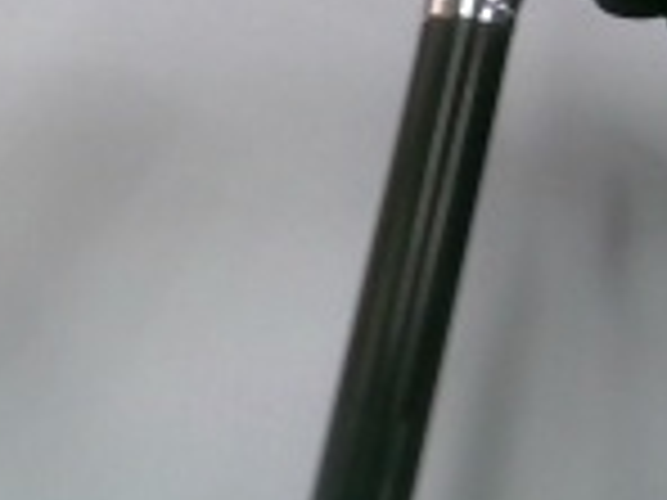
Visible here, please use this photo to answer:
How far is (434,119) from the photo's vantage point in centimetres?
13.5

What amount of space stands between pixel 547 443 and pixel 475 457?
0.02m

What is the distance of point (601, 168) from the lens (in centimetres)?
39.0

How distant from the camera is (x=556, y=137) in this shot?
15.79 inches

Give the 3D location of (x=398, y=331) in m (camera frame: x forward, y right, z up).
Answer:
(0.135, 0.008, -0.011)

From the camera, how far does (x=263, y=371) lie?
270 millimetres

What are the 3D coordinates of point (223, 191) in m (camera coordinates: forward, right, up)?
(0.326, -0.037, 0.020)

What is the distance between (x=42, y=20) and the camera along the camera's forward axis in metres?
0.39

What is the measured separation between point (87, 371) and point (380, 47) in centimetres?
22.8

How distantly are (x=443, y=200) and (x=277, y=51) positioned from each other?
0.29 metres

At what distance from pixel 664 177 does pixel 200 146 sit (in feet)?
0.58

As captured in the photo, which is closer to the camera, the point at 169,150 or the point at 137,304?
the point at 137,304

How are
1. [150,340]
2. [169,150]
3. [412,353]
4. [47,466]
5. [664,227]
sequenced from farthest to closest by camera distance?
[664,227], [169,150], [150,340], [47,466], [412,353]

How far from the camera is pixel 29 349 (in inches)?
10.03

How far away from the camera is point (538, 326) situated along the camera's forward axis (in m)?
0.31

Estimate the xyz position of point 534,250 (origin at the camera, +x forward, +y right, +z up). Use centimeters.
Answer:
(34.1, 6.4, 0.1)

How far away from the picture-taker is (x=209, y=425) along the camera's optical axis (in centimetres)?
25.2

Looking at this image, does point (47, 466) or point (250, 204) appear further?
point (250, 204)

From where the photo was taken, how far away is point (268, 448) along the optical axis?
9.88 inches

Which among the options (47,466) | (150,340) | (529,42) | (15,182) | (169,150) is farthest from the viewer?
(529,42)

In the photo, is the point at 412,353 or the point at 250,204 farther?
the point at 250,204

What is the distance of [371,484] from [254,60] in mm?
287

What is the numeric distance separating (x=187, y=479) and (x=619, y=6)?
0.16 meters
